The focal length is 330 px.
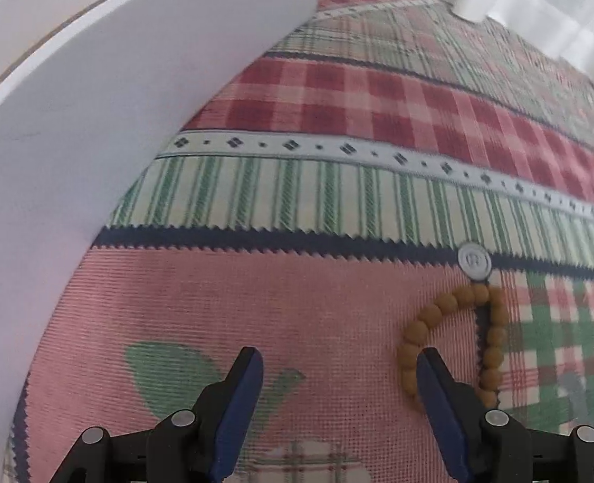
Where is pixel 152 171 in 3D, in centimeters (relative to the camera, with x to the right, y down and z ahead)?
(-8.3, -4.0, 17.0)

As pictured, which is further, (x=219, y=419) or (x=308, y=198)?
(x=308, y=198)

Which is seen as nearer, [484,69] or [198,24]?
[198,24]

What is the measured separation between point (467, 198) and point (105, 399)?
0.228m

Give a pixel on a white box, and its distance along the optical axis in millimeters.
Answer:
(77, 133), 108 millimeters

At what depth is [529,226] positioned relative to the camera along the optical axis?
0.593ft

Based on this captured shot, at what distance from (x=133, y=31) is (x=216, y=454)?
154 mm

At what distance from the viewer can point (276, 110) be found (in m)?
0.198

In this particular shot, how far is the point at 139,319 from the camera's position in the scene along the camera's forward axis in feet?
0.442

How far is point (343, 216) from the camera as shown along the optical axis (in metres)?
0.167

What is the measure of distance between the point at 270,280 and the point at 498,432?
0.112 meters

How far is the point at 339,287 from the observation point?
15.0 centimetres

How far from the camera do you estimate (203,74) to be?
175mm

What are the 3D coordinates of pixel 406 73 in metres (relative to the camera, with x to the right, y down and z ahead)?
(0.087, -0.143, 0.236)

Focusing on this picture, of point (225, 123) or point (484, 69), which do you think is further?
point (484, 69)

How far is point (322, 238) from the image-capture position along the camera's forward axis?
0.160 meters

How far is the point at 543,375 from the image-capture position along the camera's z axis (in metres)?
0.136

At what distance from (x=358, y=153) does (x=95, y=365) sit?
0.181m
